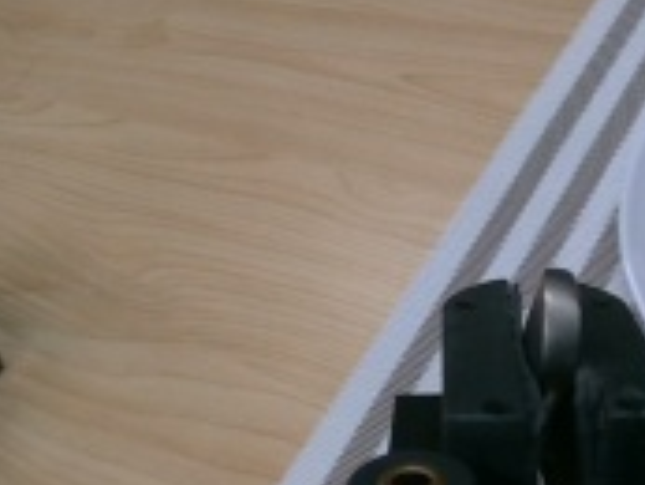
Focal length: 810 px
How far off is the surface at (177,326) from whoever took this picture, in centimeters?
Approximately 34.7 centimeters.
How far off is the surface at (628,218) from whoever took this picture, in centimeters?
Approximately 25.8 centimeters.
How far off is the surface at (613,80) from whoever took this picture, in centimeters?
Approximately 32.7 centimeters.
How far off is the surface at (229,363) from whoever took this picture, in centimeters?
Approximately 32.2 centimeters.
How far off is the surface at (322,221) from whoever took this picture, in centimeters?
Approximately 34.9 centimeters.
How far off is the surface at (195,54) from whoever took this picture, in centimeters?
Approximately 47.4 centimeters.
